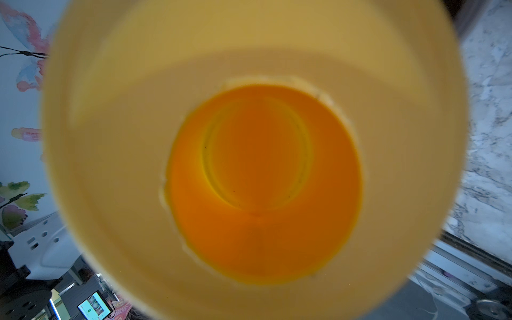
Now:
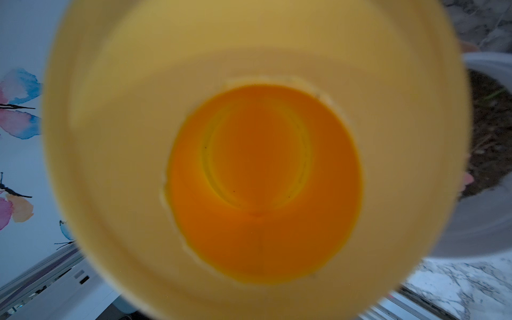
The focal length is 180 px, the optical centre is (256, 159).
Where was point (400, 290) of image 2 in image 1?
hidden
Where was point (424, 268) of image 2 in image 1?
hidden
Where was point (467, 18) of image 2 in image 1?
out of view
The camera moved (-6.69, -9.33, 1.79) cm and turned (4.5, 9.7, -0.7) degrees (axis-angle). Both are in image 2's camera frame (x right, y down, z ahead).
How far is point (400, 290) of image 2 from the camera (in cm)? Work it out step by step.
Same point in image 1: hidden, so can't triangulate
Estimated depth: about 27.5 cm
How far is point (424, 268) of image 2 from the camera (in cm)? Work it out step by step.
Same point in image 1: hidden, so can't triangulate
Estimated depth: about 25.0 cm
